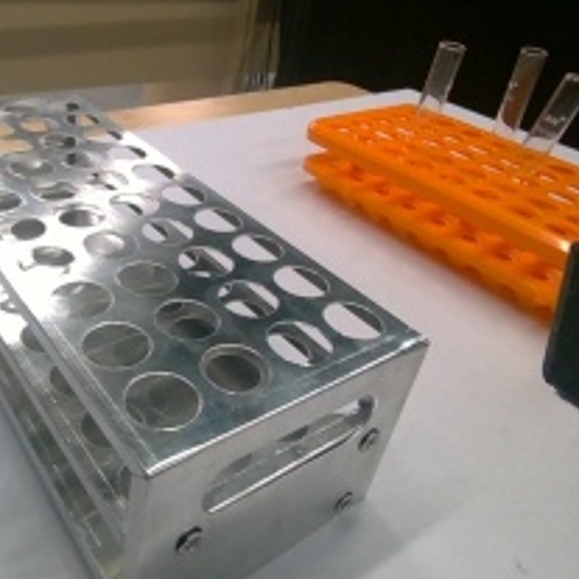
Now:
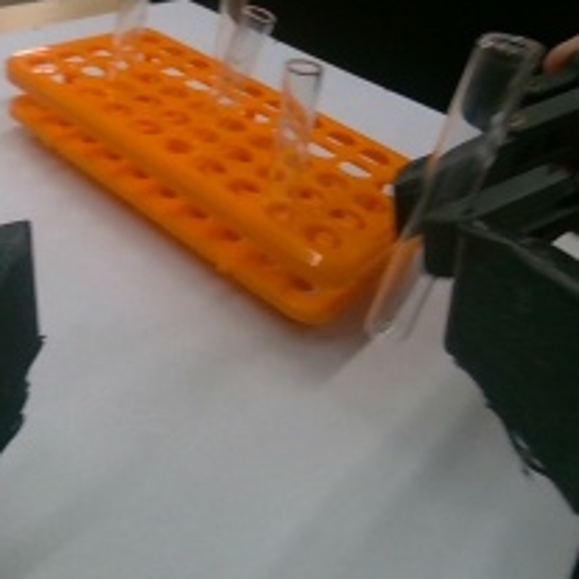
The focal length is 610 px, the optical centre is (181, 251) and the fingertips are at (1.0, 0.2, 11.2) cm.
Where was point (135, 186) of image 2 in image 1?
[437, 231]
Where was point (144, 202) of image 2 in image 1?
[450, 246]
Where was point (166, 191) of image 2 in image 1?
[467, 237]
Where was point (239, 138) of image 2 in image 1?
[537, 191]
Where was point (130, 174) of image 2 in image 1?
[429, 222]
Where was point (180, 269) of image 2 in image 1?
[488, 305]
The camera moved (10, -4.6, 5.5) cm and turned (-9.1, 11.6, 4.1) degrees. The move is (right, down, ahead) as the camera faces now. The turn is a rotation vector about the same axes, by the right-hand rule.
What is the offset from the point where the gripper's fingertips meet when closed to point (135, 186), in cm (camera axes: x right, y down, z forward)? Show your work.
In image 1: (437, 231)
Lens distortion: small
Corrected for the turn = (437, 231) rotated by (9.1, -11.6, -4.1) degrees = (299, 123)
Shift in x = 299 - 135 = 164 px
Pixels from centre = 299 - 181 = 118 px
Depth = (focal length * move right - pixels from centre * move ahead) / shift = (610 * 10 - 118 * 5.5) / 164 = (6100 - 649) / 164 = 5451 / 164 = 33.2 cm
Right of the camera = (x - centre x) * depth / focal length = (135 - 181) * 33.2 / 610 = -2.5 cm
Down from the camera = (y - centre y) * depth / focal length = (186 - 251) * 33.2 / 610 = -3.5 cm
From the fingertips = (right, down, depth) - fingertips = (-2.5, -3.5, 33.2) - (1.0, 0.2, 11.2) = (-3.5, -3.7, 22.0) cm
Between the fingers? no
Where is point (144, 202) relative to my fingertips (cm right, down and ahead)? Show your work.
In image 1: (450, 246)
Lens distortion: small
Corrected for the turn = (450, 246) rotated by (9.1, -11.6, -4.1) degrees = (311, 137)
Shift in x = 311 - 144 = 167 px
Pixels from centre = 311 - 181 = 130 px
Depth = (focal length * move right - pixels from centre * move ahead) / shift = (610 * 10 - 130 * 5.5) / 167 = (6100 - 715) / 167 = 5385 / 167 = 32.2 cm
Right of the camera = (x - centre x) * depth / focal length = (144 - 181) * 32.2 / 610 = -2.0 cm
Down from the camera = (y - centre y) * depth / focal length = (202 - 251) * 32.2 / 610 = -2.6 cm
From the fingertips = (right, down, depth) - fingertips = (-2.0, -2.6, 32.2) - (1.0, 0.2, 11.2) = (-3.0, -2.8, 21.0) cm
Between the fingers? no
